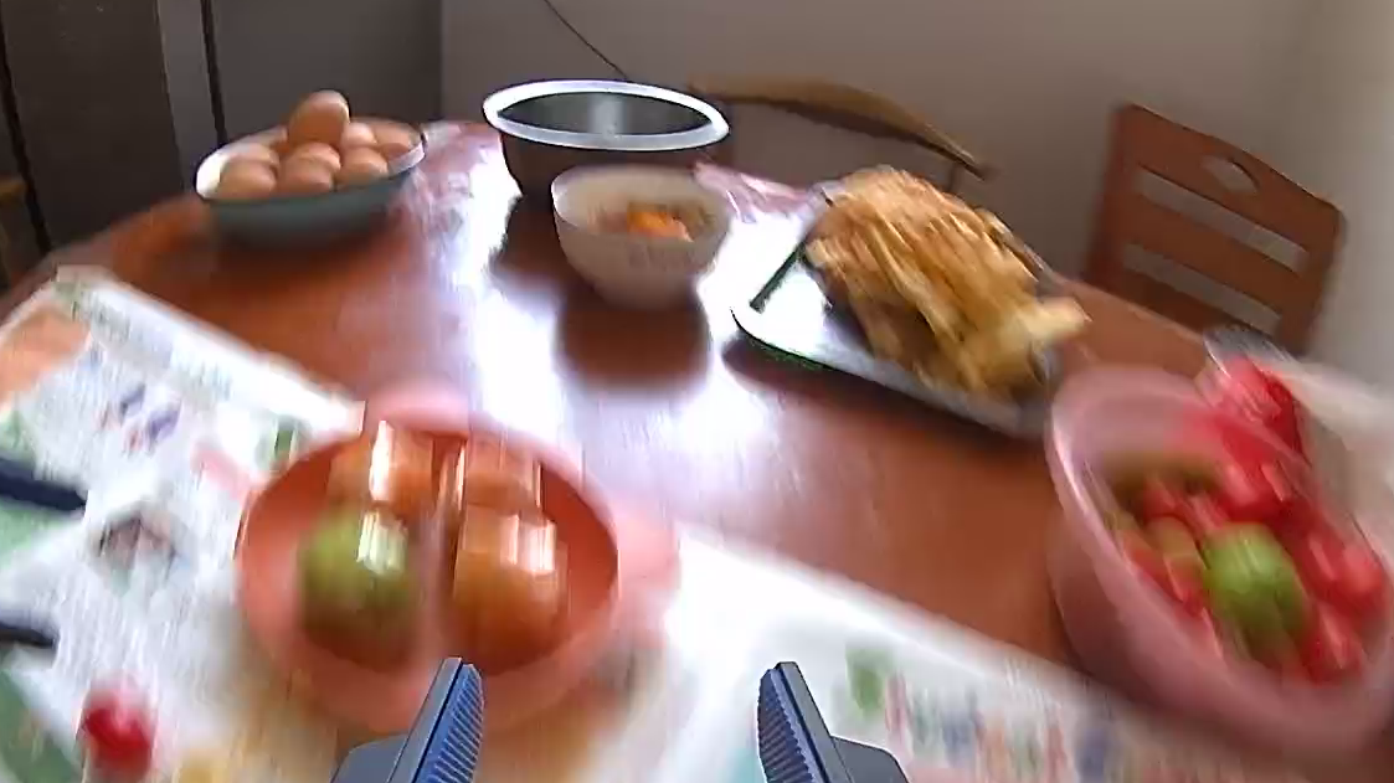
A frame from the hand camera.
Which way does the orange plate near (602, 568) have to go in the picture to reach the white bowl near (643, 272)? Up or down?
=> up
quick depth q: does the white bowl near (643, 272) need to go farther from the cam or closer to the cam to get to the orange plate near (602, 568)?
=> closer
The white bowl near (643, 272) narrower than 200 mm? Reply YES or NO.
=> YES
